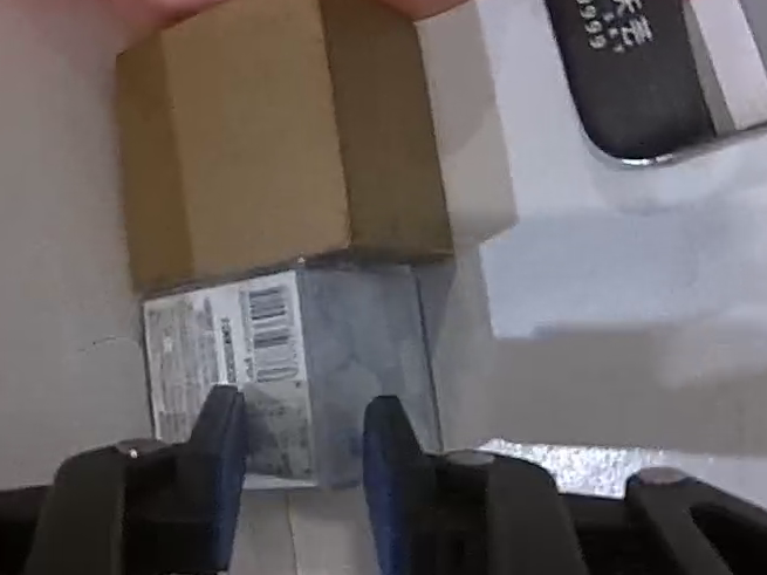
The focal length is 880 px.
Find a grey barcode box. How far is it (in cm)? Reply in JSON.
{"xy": [312, 340], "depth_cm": 15.6}
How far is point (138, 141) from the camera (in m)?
0.184
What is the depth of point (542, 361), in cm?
17.5
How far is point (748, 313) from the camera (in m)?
0.151
